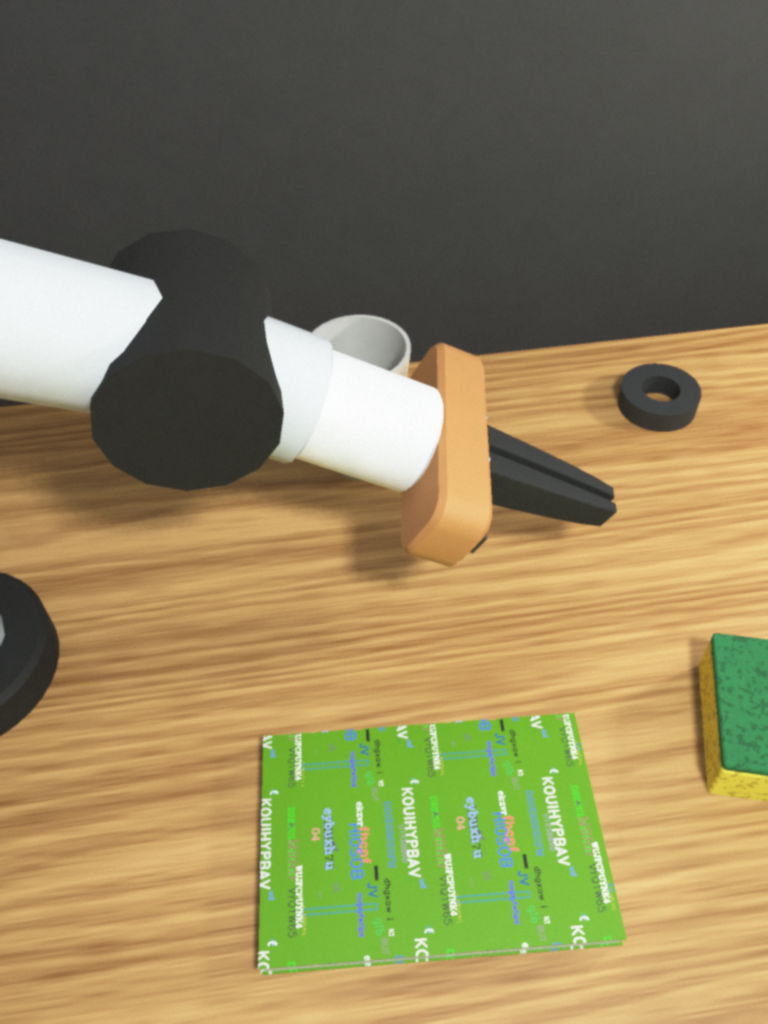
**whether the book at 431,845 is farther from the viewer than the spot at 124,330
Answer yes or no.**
Yes

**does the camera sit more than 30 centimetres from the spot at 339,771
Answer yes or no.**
Yes

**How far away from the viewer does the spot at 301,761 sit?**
54.6 centimetres

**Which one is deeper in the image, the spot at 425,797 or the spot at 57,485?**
The spot at 57,485

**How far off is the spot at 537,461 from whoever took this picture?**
55.4 centimetres

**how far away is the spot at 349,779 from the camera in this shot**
53.8 centimetres

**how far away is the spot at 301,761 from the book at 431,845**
9.4 centimetres

